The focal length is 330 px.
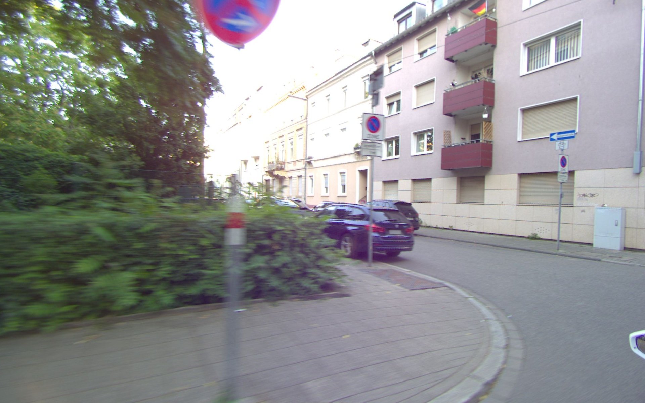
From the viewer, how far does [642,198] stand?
36.4 ft

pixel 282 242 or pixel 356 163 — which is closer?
pixel 282 242

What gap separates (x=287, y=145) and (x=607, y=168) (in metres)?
29.4

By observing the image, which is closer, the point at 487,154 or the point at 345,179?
the point at 487,154

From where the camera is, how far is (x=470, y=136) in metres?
18.0

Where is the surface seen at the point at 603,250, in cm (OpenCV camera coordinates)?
(921, 148, 1093)

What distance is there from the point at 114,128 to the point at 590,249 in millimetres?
17800

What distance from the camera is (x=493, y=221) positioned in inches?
614

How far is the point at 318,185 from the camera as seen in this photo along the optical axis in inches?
1200

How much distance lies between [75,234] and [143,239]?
63 centimetres

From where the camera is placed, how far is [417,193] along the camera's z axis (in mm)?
20052

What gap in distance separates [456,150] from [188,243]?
49.5 ft

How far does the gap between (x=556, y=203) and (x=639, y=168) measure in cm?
279

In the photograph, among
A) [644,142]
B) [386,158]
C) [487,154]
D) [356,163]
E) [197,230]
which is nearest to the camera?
[197,230]

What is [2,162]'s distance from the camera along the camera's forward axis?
14.2 m

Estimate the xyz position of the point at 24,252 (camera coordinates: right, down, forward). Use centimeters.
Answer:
(-291, 45, 320)

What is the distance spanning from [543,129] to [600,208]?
3884 millimetres

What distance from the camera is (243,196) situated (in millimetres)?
2127

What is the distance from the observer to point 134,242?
3.75 m

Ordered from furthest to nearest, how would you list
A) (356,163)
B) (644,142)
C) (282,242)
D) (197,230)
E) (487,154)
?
(356,163) → (487,154) → (644,142) → (282,242) → (197,230)

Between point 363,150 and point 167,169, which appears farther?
point 167,169

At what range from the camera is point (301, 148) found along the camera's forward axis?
33770 millimetres

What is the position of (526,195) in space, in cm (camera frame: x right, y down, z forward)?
(885, -36, 1454)
